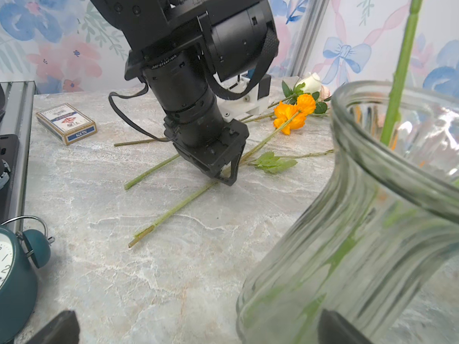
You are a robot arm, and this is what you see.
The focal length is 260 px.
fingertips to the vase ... 89 millimeters
